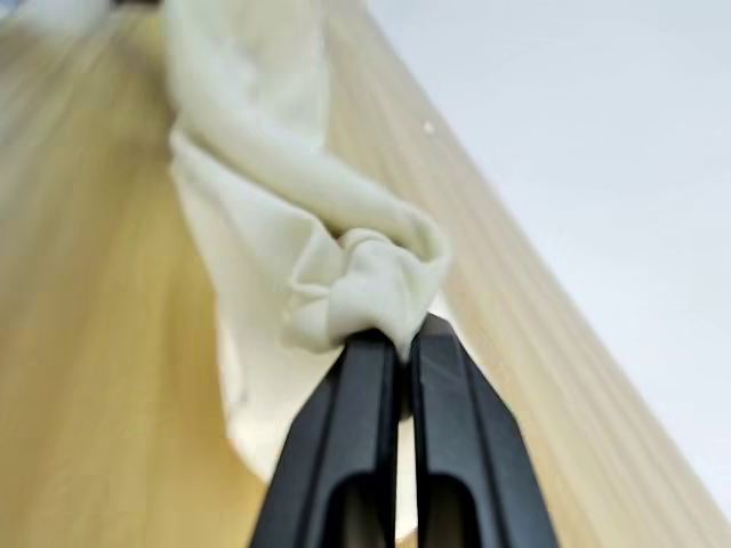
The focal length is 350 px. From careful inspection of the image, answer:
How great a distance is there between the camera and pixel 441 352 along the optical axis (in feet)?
0.228

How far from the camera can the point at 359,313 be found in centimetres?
7.6

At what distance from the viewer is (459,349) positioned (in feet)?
0.233

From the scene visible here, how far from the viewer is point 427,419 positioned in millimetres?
60

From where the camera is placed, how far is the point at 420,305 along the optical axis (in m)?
0.082

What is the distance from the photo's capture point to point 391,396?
6.5 cm

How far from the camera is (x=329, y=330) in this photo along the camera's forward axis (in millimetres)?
79

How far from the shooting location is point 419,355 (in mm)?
69

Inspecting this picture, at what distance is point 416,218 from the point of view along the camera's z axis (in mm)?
114
